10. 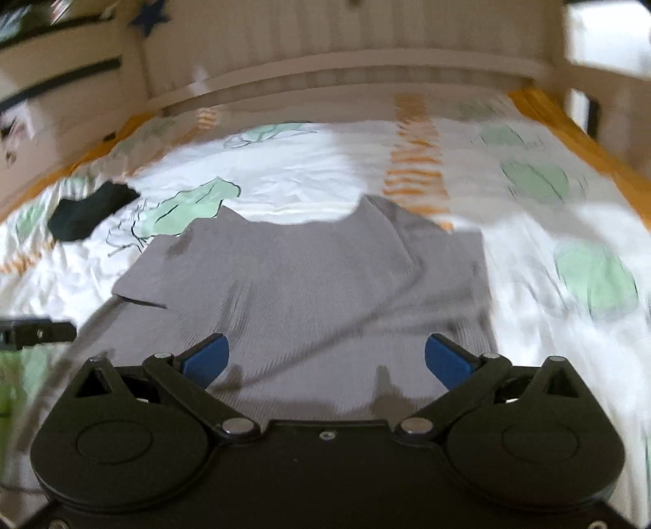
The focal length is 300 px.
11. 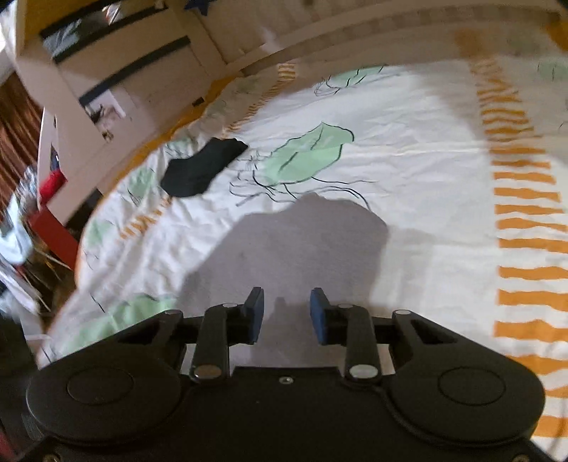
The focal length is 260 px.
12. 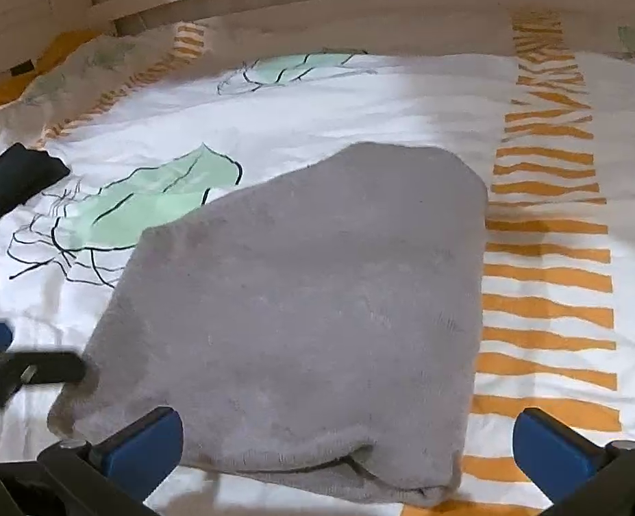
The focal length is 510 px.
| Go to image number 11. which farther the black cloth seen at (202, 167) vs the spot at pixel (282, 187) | black cloth seen at (202, 167) |
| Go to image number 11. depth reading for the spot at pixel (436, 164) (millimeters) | 329 |
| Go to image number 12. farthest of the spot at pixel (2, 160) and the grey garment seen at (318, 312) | spot at pixel (2, 160) |
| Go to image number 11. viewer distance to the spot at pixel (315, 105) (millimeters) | 687 |
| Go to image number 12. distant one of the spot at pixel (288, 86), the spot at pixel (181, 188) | spot at pixel (288, 86) |
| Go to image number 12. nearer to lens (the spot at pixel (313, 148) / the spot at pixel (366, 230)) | spot at pixel (366, 230) |
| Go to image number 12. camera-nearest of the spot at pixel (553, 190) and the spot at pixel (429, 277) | spot at pixel (429, 277) |
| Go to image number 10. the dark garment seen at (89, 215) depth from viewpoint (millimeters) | 535 |
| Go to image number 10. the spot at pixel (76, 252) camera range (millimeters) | 461 |
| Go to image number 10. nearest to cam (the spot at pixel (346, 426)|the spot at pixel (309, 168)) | spot at pixel (346, 426) |
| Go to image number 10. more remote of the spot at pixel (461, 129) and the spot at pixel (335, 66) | spot at pixel (335, 66) |
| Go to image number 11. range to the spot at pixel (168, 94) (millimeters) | 1107 |
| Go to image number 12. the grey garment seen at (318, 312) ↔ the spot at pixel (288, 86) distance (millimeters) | 591 |
